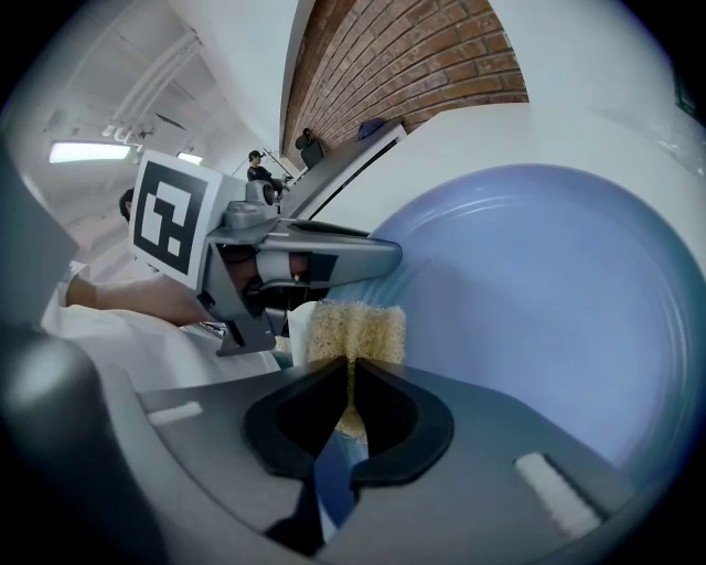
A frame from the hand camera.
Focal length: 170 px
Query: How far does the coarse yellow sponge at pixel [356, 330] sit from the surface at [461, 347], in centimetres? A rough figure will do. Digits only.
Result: 7
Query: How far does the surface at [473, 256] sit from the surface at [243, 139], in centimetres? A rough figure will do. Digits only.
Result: 542
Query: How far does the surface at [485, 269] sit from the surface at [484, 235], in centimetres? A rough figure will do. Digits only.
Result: 3
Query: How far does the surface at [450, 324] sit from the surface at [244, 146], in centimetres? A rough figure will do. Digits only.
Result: 543
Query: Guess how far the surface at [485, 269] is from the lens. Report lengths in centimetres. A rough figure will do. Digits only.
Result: 10
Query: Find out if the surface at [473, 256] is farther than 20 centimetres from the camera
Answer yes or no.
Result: no
